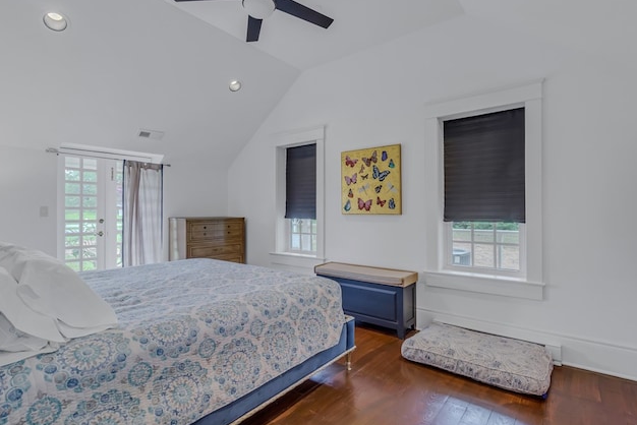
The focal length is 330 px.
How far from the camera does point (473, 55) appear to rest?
2.92 m

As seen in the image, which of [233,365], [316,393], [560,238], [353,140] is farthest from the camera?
[353,140]

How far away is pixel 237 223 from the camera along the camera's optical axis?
15.9 ft

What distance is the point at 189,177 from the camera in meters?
4.83

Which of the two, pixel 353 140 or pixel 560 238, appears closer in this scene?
pixel 560 238

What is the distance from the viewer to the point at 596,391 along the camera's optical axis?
2.16 meters

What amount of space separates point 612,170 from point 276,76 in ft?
11.1

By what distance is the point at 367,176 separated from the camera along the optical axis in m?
3.58

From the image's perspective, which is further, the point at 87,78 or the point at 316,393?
the point at 87,78

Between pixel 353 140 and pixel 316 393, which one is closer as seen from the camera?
pixel 316 393

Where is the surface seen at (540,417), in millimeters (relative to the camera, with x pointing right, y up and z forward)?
(1273, -1174, 1902)

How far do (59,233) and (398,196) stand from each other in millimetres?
3797

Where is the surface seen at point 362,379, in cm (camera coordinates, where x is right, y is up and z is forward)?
(31, -118, 234)

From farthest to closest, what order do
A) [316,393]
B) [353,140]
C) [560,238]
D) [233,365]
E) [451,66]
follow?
1. [353,140]
2. [451,66]
3. [560,238]
4. [316,393]
5. [233,365]

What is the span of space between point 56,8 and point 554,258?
420 cm

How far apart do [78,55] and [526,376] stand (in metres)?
4.16

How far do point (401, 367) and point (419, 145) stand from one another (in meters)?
1.99

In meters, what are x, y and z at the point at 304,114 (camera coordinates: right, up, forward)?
(-0.17, 1.24, 4.20)

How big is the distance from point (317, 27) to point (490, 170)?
6.77 feet

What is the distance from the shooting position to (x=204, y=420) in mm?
1505

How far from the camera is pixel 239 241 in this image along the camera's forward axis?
485cm

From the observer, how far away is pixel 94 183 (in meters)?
4.09

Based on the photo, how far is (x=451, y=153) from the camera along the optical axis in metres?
3.13
